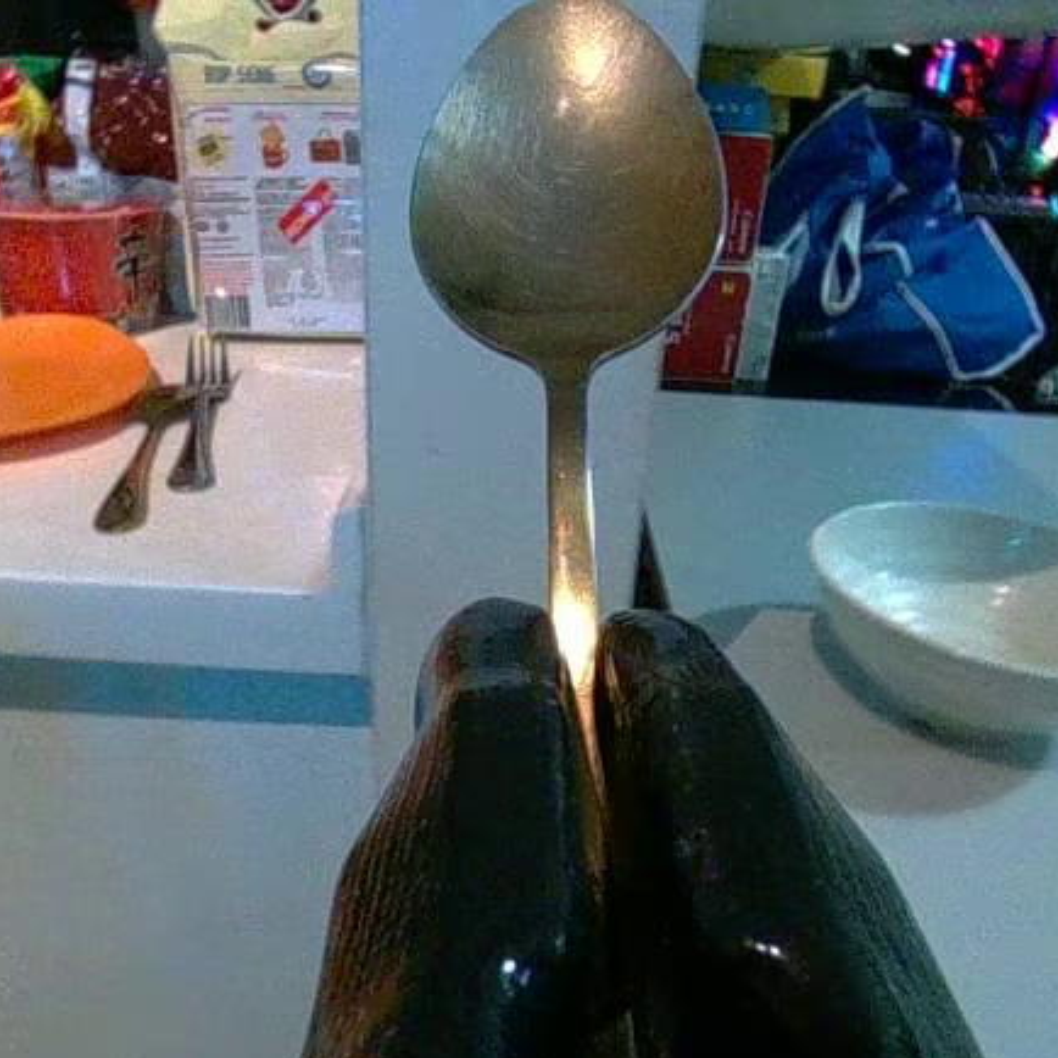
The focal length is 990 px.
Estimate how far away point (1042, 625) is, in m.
0.449
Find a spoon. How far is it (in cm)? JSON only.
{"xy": [571, 176], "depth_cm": 12.5}
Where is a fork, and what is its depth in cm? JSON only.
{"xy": [208, 376], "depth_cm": 56.2}
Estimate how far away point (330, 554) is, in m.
0.358
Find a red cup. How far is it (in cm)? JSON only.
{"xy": [93, 262], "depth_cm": 62.5}
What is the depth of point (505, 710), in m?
0.073
